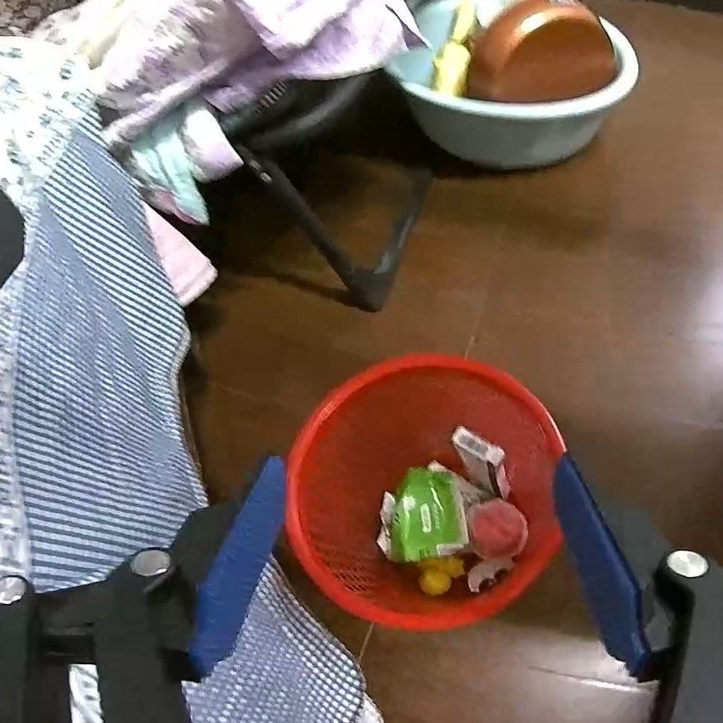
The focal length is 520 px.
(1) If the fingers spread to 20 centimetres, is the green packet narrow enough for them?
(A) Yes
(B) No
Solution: A
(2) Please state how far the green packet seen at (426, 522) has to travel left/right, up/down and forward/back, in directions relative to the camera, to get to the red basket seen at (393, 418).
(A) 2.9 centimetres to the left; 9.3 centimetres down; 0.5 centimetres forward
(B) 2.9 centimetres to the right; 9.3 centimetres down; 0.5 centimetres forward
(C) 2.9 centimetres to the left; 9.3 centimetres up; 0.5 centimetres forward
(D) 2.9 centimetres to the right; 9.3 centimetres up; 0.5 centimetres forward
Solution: C
